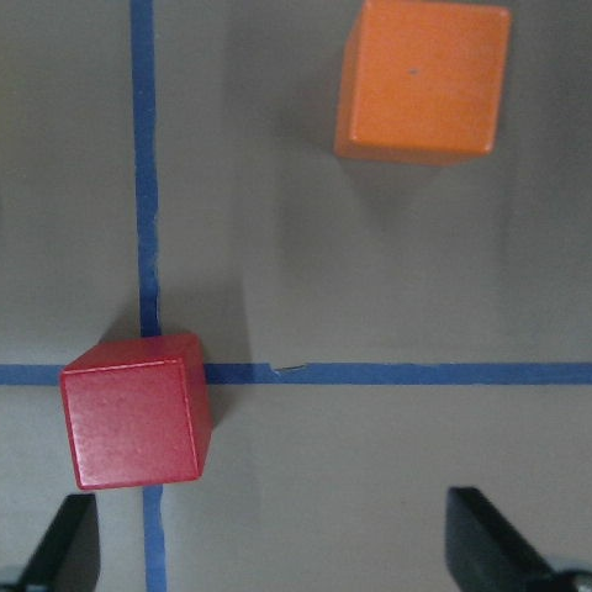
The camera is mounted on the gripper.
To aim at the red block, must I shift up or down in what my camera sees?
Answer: up
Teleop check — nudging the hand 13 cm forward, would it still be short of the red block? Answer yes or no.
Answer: No
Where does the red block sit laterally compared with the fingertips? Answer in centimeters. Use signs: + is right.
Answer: -4.6
